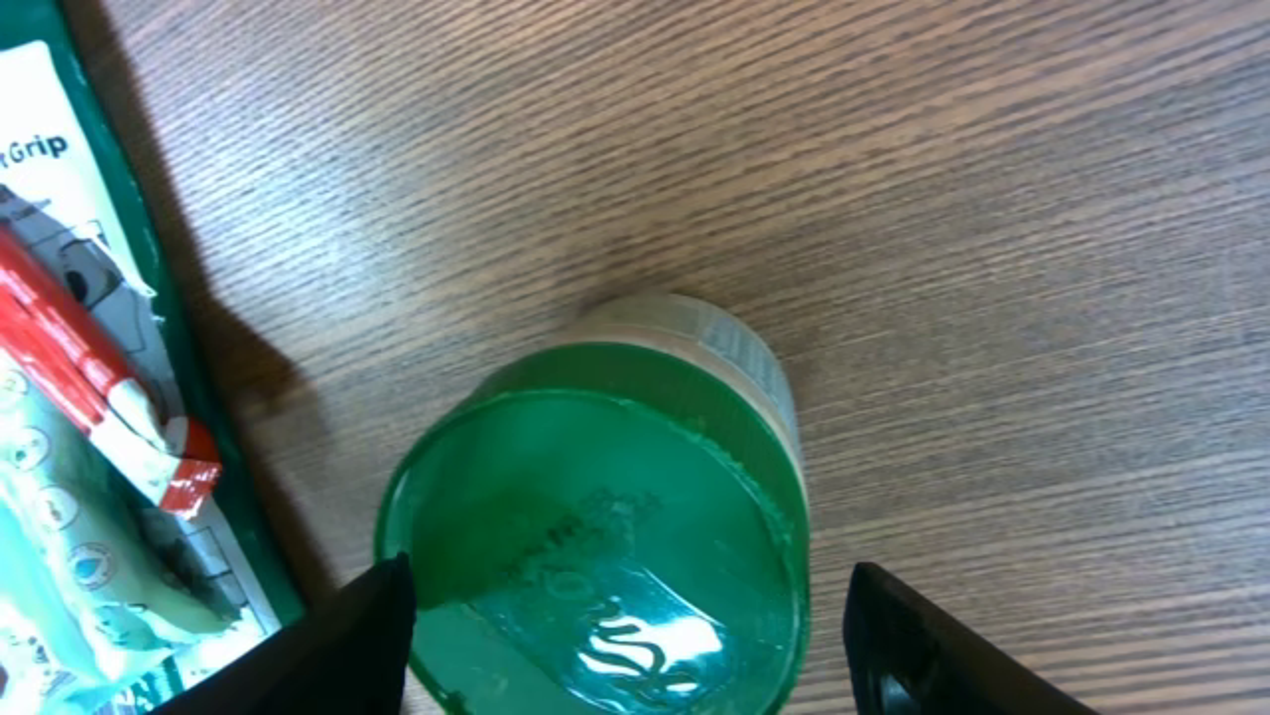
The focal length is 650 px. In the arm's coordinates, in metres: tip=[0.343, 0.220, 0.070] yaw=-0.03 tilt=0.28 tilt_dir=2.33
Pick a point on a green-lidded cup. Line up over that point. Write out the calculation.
Green-lidded cup: pixel (592, 515)
Where the gripper would land: (627, 593)
Error right in the image ~ -0.003 m
Error up in the image ~ 0.015 m
Image right, in the arm's axes = (cos(yaw), sin(yaw)) = (cos(-0.03), sin(-0.03)) = (1.000, -0.030)
Image up, in the arm's axes = (-sin(yaw), cos(yaw)) = (0.030, 1.000)
Move = error right * image right + error up * image up = -0.003 * (1.000, -0.030) + 0.015 * (0.030, 1.000) = (-0.003, 0.015) m
New position = tip + move = (0.343, 0.220) + (-0.003, 0.015) = (0.340, 0.235) m
Length of the move = sqrt((-0.003)**2 + 0.015**2) = 0.015 m
Lined up before the move (within 0.02 m)? 0.015 < 0.02, so yes
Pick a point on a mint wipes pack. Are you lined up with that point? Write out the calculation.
Mint wipes pack: pixel (147, 592)
Where the gripper would land: (627, 593)
Error right in the image ~ -0.150 m
Error up in the image ~ -0.053 m
Image right, in the arm's axes = (cos(yaw), sin(yaw)) = (cos(-0.03), sin(-0.03)) = (1.000, -0.030)
Image up, in the arm's axes = (-sin(yaw), cos(yaw)) = (0.030, 1.000)
Move = error right * image right + error up * image up = -0.150 * (1.000, -0.030) + (-0.053) * (0.030, 1.000) = (-0.152, -0.049) m
New position = tip + move = (0.343, 0.220) + (-0.152, -0.049) = (0.191, 0.171) m
Length of the move = sqrt((-0.152)**2 + (-0.049)**2) = 0.160 m
Lined up (within 0.02 m)? 0.160 >= 0.02, so no
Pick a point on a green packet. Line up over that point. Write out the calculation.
Green packet: pixel (68, 185)
Where the gripper would land: (627, 593)
Error right in the image ~ -0.173 m
Error up in the image ~ 0.061 m
Image right, in the arm's axes = (cos(yaw), sin(yaw)) = (cos(-0.03), sin(-0.03)) = (1.000, -0.030)
Image up, in the arm's axes = (-sin(yaw), cos(yaw)) = (0.030, 1.000)
Move = error right * image right + error up * image up = -0.173 * (1.000, -0.030) + 0.061 * (0.030, 1.000) = (-0.171, 0.066) m
New position = tip + move = (0.343, 0.220) + (-0.171, 0.066) = (0.172, 0.286) m
Length of the move = sqrt((-0.171)**2 + 0.066**2) = 0.183 m
Lined up before the move (within 0.02 m)? 0.183 >= 0.02, so no
